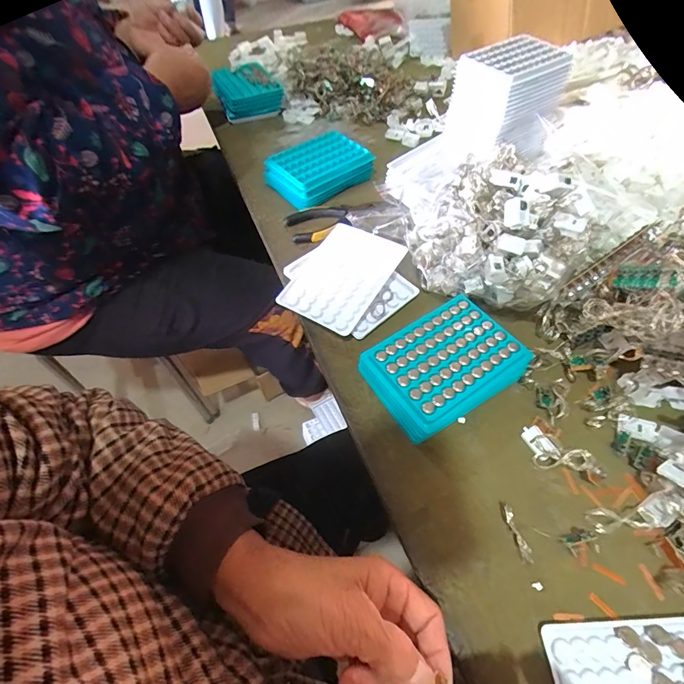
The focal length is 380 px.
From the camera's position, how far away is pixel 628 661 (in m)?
0.243

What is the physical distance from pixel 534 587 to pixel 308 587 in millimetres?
165

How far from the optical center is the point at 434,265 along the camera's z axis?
1.387 feet

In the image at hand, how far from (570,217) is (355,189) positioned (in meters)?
0.293

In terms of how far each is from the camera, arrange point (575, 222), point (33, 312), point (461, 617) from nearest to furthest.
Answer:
point (461, 617)
point (575, 222)
point (33, 312)

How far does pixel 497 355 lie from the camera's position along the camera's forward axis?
343 mm

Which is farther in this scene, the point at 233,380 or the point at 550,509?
the point at 233,380

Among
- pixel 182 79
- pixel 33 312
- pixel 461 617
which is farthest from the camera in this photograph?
pixel 182 79

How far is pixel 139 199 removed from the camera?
0.539m

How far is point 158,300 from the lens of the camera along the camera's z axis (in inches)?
23.87

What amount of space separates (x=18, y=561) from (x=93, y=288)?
0.491m

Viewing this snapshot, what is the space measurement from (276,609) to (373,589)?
0.198 feet

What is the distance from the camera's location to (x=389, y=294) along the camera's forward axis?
417 millimetres

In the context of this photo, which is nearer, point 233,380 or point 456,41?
point 456,41

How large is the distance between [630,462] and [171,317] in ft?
2.051

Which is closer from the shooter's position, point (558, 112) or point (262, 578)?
point (262, 578)

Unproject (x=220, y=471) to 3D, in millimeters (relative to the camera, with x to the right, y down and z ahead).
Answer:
(-94, 100, 290)

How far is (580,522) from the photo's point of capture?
29.2cm

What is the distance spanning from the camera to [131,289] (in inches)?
23.45

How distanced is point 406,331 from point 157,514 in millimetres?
247

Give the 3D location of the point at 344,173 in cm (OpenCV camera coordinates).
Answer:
(0.3, -23.2, 51.9)

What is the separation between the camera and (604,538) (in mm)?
286

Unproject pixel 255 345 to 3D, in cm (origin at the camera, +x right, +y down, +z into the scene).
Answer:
(-17.1, 0.8, 74.7)
